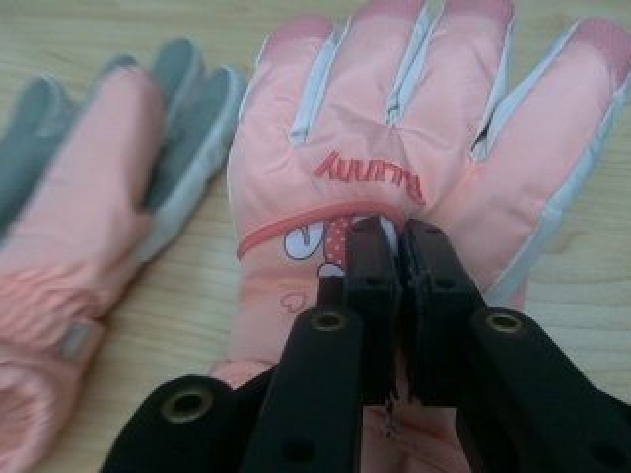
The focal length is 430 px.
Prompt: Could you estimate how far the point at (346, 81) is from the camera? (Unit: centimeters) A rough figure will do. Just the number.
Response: 14

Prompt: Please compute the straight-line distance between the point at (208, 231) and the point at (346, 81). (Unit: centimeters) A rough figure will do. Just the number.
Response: 10

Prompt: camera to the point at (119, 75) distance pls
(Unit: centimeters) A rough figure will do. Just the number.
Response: 18

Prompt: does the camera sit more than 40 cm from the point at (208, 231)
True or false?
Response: False.

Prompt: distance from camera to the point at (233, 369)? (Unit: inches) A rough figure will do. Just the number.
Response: 5

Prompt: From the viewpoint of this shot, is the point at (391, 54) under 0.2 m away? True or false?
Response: True.

